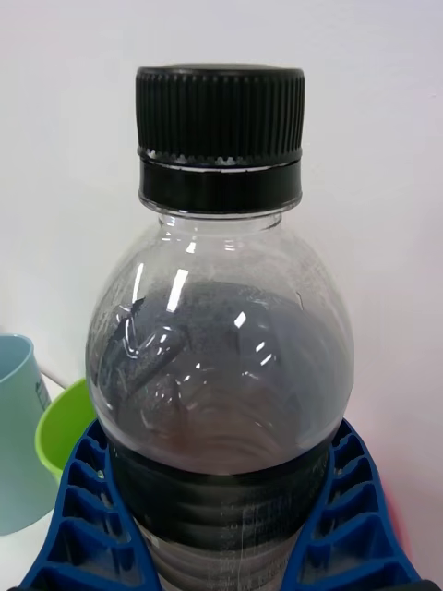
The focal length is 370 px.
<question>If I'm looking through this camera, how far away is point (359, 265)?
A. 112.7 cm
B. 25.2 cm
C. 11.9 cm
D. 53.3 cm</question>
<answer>B.</answer>
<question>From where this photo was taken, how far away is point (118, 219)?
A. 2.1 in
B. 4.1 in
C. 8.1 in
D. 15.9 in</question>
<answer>D.</answer>
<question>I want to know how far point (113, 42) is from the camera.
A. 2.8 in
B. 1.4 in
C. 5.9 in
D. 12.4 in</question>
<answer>D.</answer>
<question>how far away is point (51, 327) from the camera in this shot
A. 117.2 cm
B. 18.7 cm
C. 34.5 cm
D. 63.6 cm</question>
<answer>D.</answer>
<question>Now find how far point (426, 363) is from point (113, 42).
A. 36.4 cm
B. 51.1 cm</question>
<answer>A.</answer>
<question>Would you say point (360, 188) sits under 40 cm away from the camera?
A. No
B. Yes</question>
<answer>B.</answer>
